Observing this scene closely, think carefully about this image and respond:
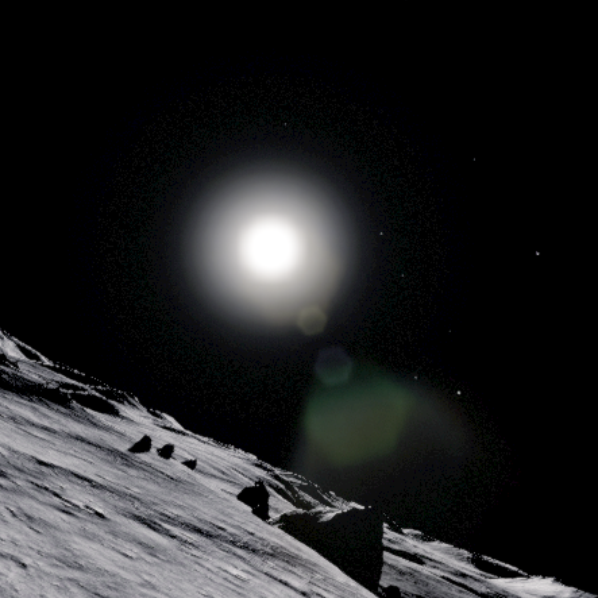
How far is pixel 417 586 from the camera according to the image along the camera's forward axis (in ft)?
217

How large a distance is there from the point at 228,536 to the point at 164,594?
40.4 feet

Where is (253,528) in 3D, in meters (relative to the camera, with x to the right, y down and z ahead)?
(-3.06, 15.77, 28.03)

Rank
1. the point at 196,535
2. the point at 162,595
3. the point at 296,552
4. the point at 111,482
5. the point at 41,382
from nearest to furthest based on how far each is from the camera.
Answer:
the point at 162,595 → the point at 196,535 → the point at 111,482 → the point at 296,552 → the point at 41,382

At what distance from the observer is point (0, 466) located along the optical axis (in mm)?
16660

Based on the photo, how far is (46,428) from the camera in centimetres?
3209

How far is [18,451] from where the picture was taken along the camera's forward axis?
20685mm

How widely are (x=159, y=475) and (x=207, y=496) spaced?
3976mm

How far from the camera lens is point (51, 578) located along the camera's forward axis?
9241 millimetres

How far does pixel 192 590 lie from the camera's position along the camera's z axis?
12159mm

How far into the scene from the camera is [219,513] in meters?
28.0

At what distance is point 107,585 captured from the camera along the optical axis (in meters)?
10.1

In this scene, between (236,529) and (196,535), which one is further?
(236,529)

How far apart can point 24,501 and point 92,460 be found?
1470 cm

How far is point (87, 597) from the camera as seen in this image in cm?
904

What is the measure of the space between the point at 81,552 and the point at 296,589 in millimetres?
10071

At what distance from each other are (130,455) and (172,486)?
7.80 meters

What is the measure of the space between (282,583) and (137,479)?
1382 cm

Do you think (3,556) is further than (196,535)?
No

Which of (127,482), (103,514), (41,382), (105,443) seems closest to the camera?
(103,514)

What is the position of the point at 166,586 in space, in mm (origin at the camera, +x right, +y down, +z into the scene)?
(-3715, 8205, 11632)

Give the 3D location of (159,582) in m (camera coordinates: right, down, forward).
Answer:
(-3.93, 8.13, 11.71)

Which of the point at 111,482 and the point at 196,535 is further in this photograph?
the point at 111,482
